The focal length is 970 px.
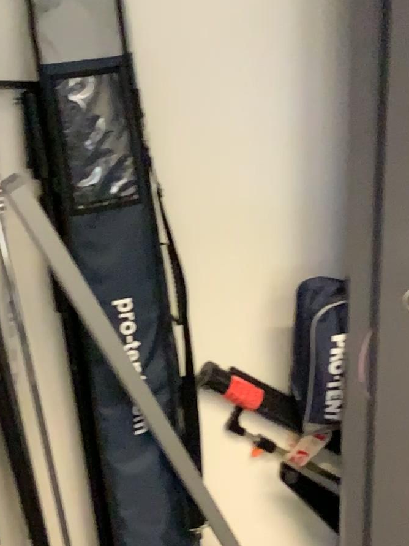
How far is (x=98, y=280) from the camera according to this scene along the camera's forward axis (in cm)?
177

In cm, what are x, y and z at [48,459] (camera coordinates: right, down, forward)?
(-32, 39, 202)

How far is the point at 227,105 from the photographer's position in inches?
77.8

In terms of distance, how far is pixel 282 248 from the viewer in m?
2.09

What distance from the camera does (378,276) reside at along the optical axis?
1.83 meters

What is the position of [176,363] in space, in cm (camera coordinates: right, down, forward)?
(-6, 19, 201)

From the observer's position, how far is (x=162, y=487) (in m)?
1.93

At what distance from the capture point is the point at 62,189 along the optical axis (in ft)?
5.81

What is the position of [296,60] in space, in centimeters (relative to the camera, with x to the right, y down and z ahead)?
(19, -43, 199)

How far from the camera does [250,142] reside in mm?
2010

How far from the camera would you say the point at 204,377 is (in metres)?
2.10

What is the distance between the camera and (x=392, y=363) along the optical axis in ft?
6.18
